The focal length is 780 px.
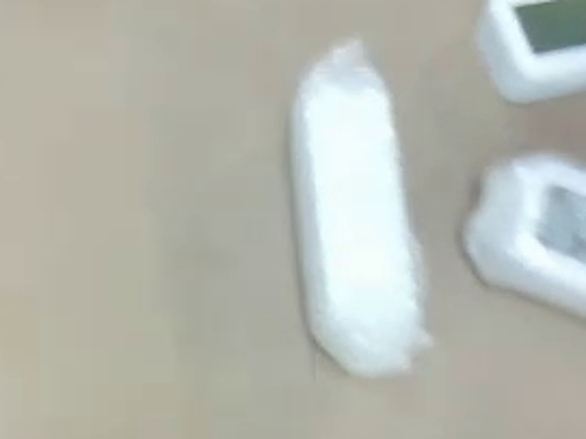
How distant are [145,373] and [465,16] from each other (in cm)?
33.2

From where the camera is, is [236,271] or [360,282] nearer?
[360,282]

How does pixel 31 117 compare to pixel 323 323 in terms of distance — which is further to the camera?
pixel 31 117

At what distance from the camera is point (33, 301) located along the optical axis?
1.545ft

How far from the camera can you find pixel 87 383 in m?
0.460

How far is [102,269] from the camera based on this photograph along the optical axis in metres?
0.480

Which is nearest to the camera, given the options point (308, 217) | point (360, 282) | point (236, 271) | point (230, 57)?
point (360, 282)

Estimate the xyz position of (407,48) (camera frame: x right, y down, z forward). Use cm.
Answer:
(8.0, -11.9, 53.7)

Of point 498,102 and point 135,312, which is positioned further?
point 498,102

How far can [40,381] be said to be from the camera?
1.503 feet

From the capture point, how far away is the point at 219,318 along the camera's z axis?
47.7cm

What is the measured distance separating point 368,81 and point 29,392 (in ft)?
0.905

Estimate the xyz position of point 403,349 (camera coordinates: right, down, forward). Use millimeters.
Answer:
(59, 69, 415)

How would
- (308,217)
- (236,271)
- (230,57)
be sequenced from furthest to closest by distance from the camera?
(230,57) > (236,271) > (308,217)

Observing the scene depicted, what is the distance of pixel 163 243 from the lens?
0.487 metres

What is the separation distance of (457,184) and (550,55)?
0.107 metres

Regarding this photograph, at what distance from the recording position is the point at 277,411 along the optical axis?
46.5 cm

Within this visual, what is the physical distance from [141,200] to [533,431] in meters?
0.290

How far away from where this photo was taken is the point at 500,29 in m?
0.501

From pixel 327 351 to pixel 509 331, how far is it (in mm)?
123

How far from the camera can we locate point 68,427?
452 mm

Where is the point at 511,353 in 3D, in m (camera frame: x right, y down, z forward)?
(0.140, 0.084, 0.486)
